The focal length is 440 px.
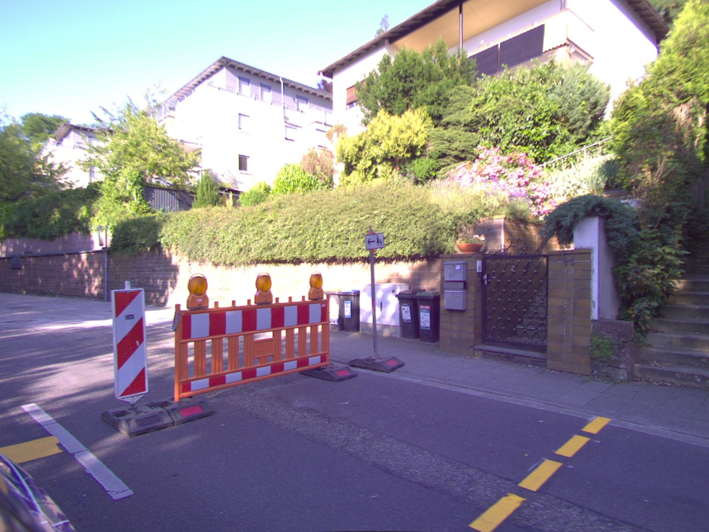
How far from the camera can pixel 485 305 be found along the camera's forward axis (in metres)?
7.02

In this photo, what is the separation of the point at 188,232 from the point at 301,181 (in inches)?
445

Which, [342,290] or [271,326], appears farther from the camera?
[271,326]

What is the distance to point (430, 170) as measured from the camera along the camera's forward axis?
14.0m

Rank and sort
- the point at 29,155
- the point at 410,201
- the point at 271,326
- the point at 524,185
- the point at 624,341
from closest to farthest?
the point at 624,341 < the point at 410,201 < the point at 524,185 < the point at 271,326 < the point at 29,155

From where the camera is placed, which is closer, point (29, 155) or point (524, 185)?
point (524, 185)

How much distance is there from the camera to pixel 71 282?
23847mm

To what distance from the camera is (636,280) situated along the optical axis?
6.02m

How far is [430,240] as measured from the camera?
8422mm

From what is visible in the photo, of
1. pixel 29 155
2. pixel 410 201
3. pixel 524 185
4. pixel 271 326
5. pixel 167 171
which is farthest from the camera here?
pixel 29 155

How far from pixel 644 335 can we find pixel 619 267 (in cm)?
96

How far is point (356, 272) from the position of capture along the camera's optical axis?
33.4ft

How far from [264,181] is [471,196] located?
26.3 meters

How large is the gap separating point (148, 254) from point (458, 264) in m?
14.8

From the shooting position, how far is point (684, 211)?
20.3 ft

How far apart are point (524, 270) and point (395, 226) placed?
2605 millimetres

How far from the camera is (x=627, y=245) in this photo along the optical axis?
246 inches

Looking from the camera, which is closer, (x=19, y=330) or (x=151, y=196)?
(x=19, y=330)

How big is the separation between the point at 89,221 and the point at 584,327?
2476 centimetres

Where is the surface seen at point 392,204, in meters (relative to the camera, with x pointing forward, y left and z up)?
(9.28, -0.81, 1.25)

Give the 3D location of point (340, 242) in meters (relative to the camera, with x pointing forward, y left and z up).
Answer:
(10.00, 0.31, 0.51)

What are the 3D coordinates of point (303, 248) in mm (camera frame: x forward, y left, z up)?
(10962, 1245, 407)

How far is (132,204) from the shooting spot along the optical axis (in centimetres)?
2187
